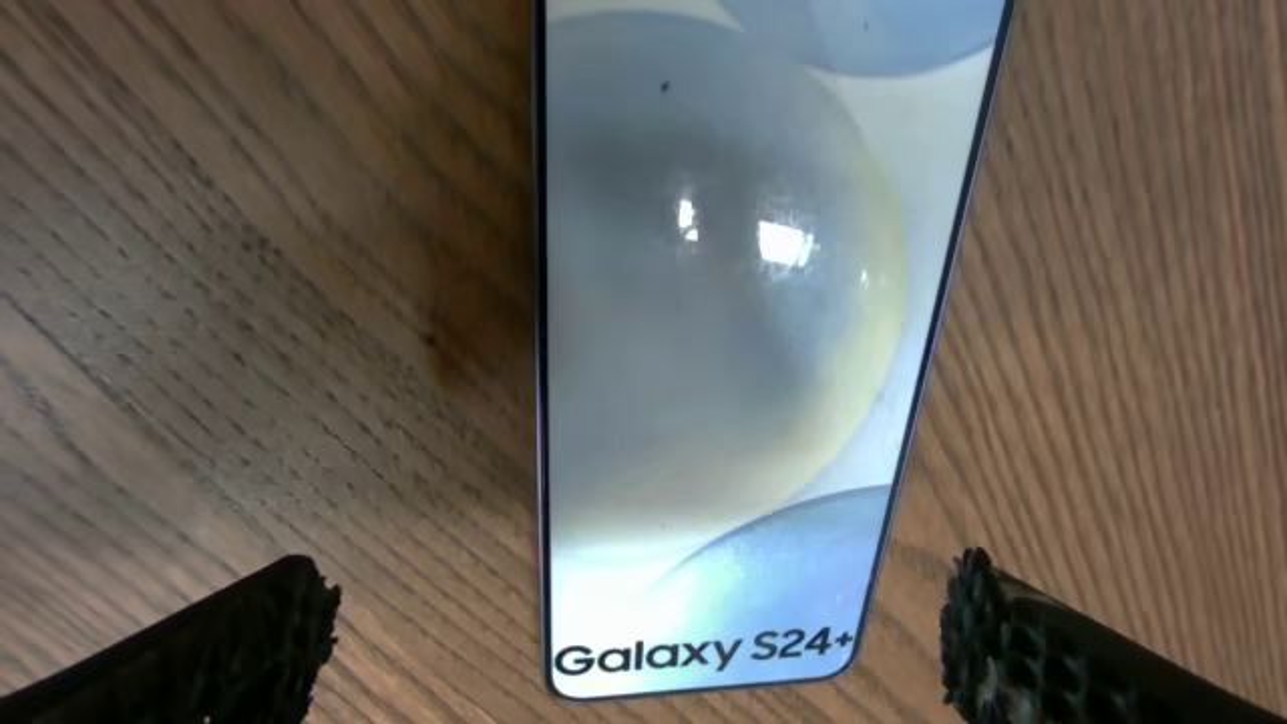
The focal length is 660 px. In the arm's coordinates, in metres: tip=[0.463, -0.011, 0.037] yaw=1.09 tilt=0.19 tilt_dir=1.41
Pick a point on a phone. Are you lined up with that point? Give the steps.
Phone: pixel (761, 123)
Going straight down, the gripper lands at: (608, 472)
Error right in the picture ≈ 0.026 m
Error up in the picture ≈ 0.063 m
Picture right, in the arm's axes = (cos(yaw), sin(yaw)) = (cos(1.09), sin(1.09)) = (0.462, 0.887)
Picture up, in the arm's axes = (-sin(yaw), cos(yaw)) = (-0.887, 0.462)
Move = error right * picture right + error up * picture up = 0.026 * (0.462, 0.887) + 0.063 * (-0.887, 0.462) = (-0.044, 0.052) m
Goal = tip + move = (0.463, -0.011) + (-0.044, 0.052) = (0.419, 0.041) m
Length of the move = sqrt((-0.044)^2 + 0.052^2) = 0.068 m
Lined up (within 0.02 m)? 0.068 >= 0.02, so no
